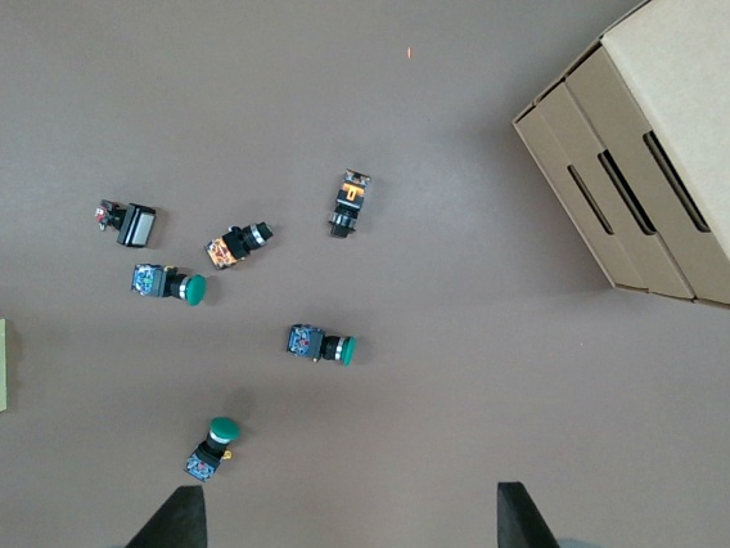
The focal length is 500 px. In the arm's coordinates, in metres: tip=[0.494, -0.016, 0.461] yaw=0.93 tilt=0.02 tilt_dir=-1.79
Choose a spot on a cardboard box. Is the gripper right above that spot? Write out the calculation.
Cardboard box: at (659, 140)
Where the gripper would land: (379, 312)
Gap right in the picture ≈ 0.211 m
Gap up in the picture ≈ 0.156 m
Picture right, in the arm's axes = (cos(yaw), sin(yaw)) = (cos(0.93), sin(0.93)) = (0.598, 0.802)
Picture up, in the arm's axes = (-sin(yaw), cos(yaw)) = (-0.802, 0.598)
Move = gap right * picture right + gap up * picture up = 0.211 * (0.598, 0.802) + 0.156 * (-0.802, 0.598) = (0.001, 0.263) m
New position = tip + move = (0.494, -0.016) + (0.001, 0.263) = (0.495, 0.247) m
Distance to move = sqrt(0.001^2 + 0.263^2) = 0.263 m
Lined up (within 0.02 m)? 0.263 >= 0.02, so no
